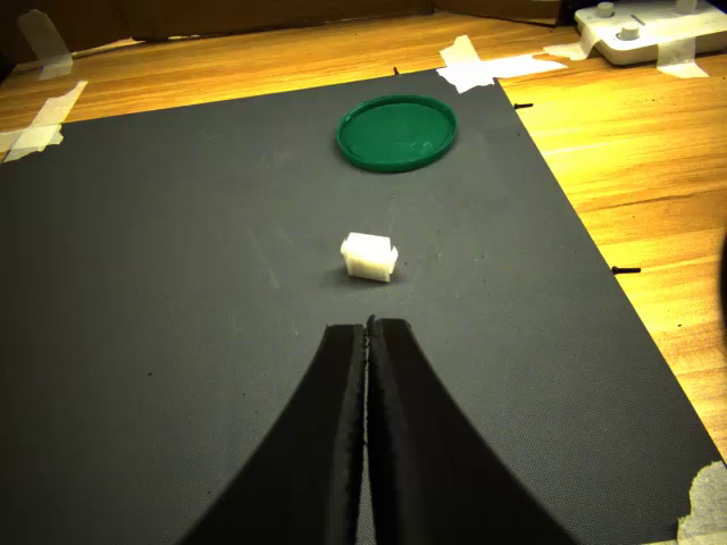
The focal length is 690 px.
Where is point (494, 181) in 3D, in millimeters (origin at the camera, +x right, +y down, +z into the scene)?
(71, -50, 375)

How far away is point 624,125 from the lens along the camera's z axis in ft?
1.353

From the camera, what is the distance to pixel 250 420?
285mm

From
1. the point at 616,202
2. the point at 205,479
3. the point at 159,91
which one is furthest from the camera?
the point at 159,91

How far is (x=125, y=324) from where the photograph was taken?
0.327 m

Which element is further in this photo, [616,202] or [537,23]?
[537,23]

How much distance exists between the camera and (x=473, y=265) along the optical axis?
331 mm

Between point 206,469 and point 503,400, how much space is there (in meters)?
0.121

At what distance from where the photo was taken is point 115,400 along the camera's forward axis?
298 millimetres

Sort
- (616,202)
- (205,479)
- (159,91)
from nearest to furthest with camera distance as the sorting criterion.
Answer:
(205,479) < (616,202) < (159,91)

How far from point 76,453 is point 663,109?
369 mm

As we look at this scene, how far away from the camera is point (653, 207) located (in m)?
0.359

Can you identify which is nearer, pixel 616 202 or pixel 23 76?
pixel 616 202

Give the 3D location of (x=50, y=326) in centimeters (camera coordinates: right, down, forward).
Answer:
(-15.0, 2.6, 33.4)

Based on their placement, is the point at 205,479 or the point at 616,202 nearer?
the point at 205,479

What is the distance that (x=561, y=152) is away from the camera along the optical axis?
40.0cm

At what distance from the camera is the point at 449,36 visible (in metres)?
0.524

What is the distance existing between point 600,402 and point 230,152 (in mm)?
255

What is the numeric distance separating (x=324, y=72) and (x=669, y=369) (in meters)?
0.327

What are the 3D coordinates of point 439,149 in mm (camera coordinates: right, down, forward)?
(43, -71, 400)

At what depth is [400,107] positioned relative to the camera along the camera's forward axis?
17.86 inches

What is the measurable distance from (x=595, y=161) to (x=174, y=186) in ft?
0.787

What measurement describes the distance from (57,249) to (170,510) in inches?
7.04
